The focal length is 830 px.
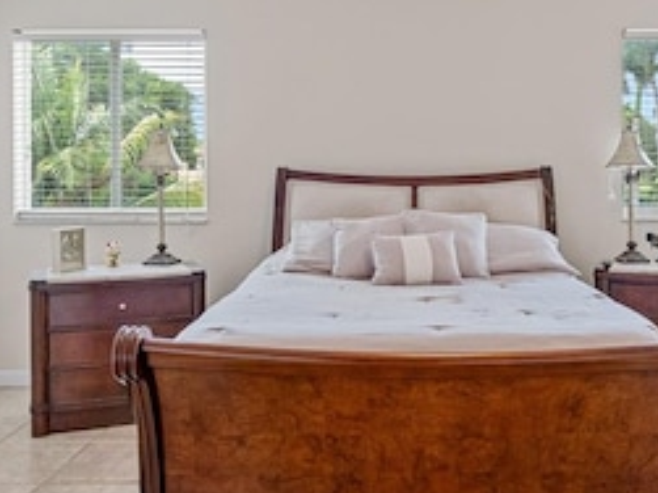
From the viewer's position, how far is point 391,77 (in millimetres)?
5057

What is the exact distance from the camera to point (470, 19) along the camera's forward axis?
4963 mm

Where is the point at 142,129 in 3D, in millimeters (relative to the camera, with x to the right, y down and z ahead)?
(-1145, -746, 5315)

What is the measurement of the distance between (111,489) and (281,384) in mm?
1689

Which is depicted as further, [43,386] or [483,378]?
[43,386]

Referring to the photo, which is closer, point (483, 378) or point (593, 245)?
point (483, 378)

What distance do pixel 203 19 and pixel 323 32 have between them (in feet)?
2.47

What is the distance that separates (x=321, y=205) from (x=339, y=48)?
3.27 ft

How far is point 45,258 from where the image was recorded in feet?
17.8

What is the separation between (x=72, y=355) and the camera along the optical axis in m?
4.56

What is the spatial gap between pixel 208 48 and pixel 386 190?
1427 millimetres

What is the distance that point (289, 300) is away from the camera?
3.57 m

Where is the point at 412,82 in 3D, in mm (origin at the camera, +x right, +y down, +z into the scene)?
(529, -1019, 5042)

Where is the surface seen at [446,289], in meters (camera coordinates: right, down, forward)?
(0.57, 0.20, 3.91)

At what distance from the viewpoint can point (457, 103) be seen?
502 centimetres

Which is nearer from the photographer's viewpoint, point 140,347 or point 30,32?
point 140,347

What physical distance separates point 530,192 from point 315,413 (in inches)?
110

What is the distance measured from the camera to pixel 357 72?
16.7 ft

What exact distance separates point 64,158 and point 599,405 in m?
4.02

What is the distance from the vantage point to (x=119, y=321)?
464cm

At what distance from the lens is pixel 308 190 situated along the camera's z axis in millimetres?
4979
